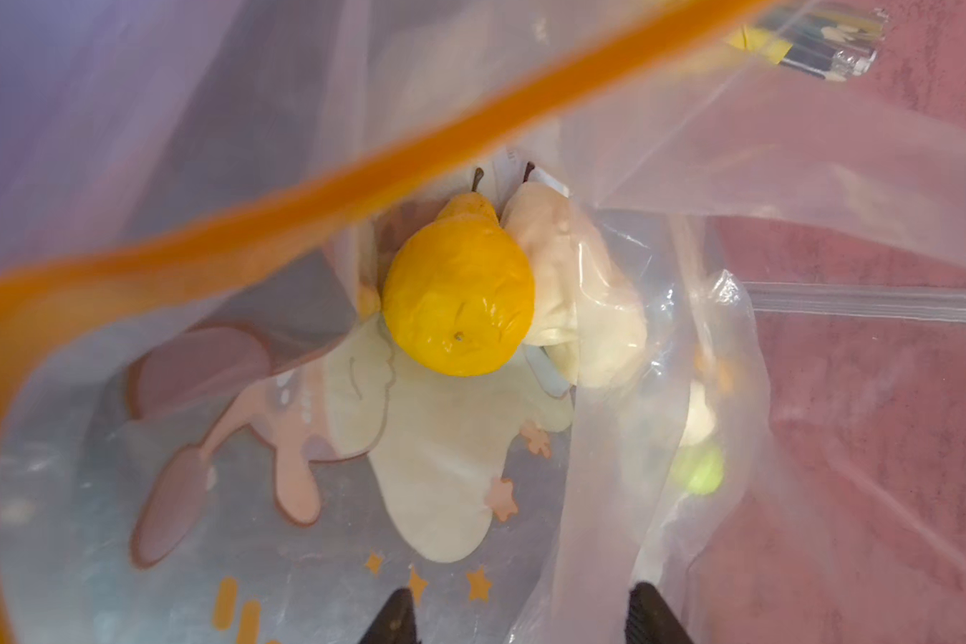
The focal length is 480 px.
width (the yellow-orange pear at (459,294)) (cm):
6.9
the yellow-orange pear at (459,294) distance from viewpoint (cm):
20.8
